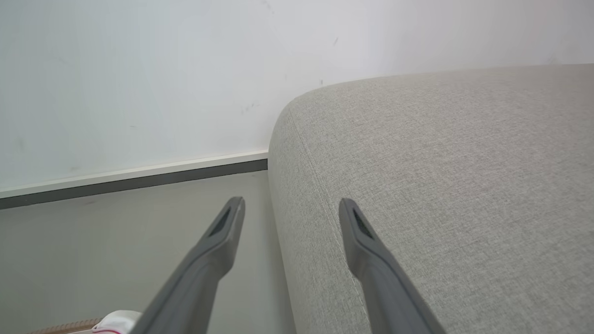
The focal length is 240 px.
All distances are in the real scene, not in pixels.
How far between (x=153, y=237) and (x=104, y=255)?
0.108 metres

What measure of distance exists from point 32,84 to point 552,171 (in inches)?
33.11

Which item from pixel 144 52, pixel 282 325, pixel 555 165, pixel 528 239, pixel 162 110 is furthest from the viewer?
pixel 162 110

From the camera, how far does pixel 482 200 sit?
0.579ft

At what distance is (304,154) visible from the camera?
0.923 feet

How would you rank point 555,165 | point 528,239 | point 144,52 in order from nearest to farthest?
point 528,239, point 555,165, point 144,52

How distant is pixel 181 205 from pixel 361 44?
614 mm

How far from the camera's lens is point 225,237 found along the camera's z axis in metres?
0.082

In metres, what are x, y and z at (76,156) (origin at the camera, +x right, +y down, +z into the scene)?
(-0.570, -0.027, 0.603)

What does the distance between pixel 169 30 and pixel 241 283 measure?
1.754 feet

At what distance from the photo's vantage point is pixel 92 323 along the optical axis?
287 mm

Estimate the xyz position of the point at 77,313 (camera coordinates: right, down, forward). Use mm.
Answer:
(-428, 282, 419)

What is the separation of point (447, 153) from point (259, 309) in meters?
0.418

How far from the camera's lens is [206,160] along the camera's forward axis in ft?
2.249

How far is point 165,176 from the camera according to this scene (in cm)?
69.3

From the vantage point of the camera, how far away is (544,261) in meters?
0.138

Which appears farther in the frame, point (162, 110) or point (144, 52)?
point (162, 110)

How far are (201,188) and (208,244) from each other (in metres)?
0.666

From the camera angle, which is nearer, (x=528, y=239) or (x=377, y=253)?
(x=377, y=253)

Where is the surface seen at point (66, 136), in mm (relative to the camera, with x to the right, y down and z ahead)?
(-562, -76, 568)

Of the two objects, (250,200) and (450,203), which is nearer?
(450,203)

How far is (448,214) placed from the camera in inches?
6.81

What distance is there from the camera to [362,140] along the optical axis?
258 millimetres
